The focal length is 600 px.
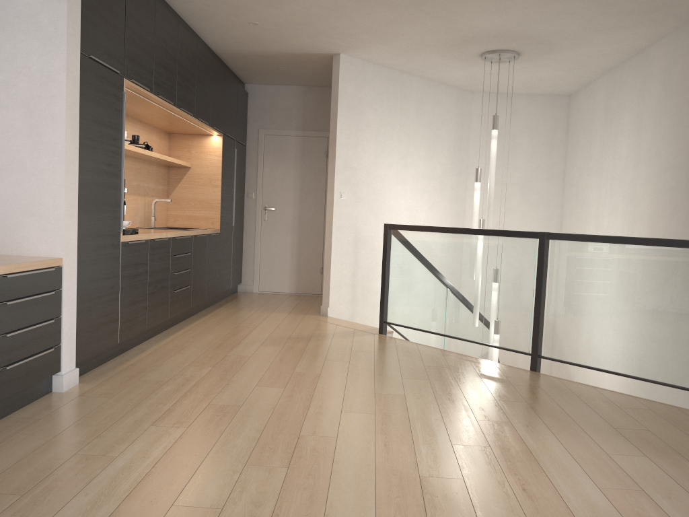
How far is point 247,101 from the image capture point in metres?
7.68

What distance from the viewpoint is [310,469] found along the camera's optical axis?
2.46 meters

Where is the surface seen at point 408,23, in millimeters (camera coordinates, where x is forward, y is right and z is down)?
(5037, 542, -1985)

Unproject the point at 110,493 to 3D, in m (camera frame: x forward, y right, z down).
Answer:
(2.17, -0.85, 0.86)

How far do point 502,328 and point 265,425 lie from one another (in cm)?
224

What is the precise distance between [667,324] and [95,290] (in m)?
3.52

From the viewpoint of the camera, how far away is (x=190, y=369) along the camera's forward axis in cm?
392

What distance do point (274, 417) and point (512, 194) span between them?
5.47 metres

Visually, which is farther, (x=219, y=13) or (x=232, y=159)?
(x=232, y=159)

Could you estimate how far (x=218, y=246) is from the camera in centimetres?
659

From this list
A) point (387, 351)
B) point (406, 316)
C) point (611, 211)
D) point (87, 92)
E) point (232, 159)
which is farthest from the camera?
point (232, 159)

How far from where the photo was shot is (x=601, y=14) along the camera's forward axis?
182 inches

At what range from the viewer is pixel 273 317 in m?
6.04

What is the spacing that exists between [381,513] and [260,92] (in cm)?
649

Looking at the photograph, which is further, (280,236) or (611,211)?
(280,236)

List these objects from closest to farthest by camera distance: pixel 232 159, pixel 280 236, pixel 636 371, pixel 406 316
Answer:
pixel 636 371, pixel 406 316, pixel 232 159, pixel 280 236

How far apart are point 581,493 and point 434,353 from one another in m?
2.41

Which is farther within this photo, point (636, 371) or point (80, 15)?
point (636, 371)

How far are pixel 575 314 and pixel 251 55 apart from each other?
422 centimetres

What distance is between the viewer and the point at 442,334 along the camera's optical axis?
16.1ft

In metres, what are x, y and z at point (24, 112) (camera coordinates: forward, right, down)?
(3.24, -1.74, -0.79)

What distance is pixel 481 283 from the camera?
4.64m

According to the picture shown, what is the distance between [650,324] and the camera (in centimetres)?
372
